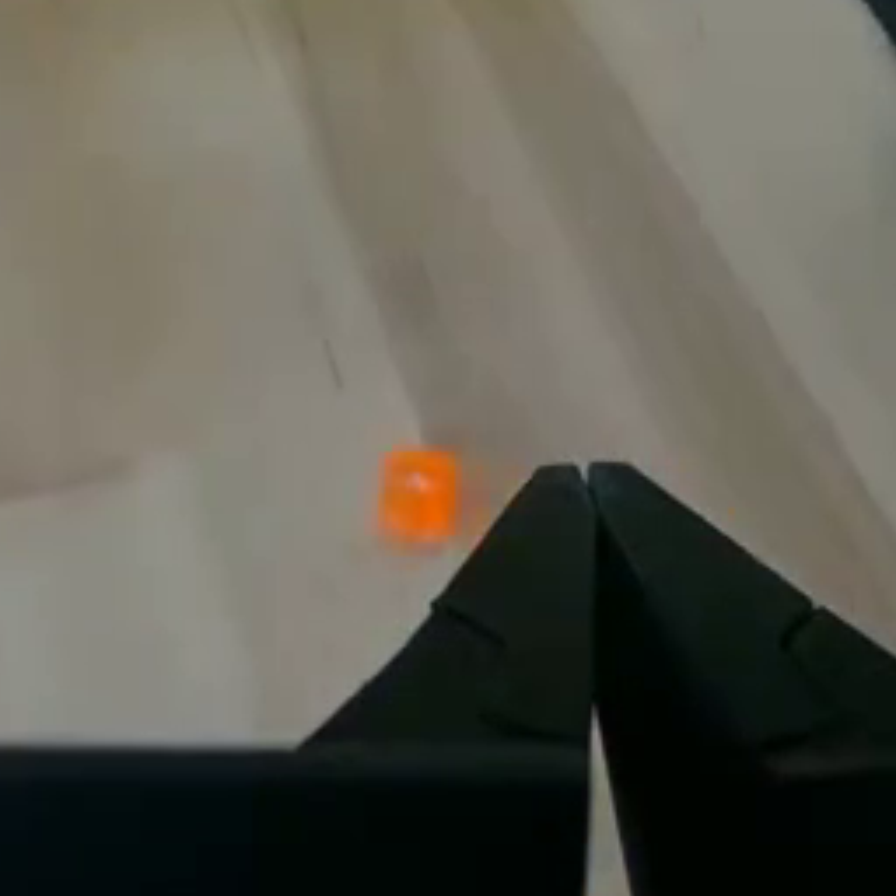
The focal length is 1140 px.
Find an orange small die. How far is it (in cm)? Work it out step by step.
Location: (418, 470)
Edge pixels: (420, 449), (420, 544)
Span in the image = 544 - 449 = 95 px
True span ≈ 1.7 cm
Distance = focal length × true span / span in the image = 1140 × 1.7 / 95 = 20.4 cm
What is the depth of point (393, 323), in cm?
23.7
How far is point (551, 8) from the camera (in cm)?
27.8
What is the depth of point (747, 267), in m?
0.245
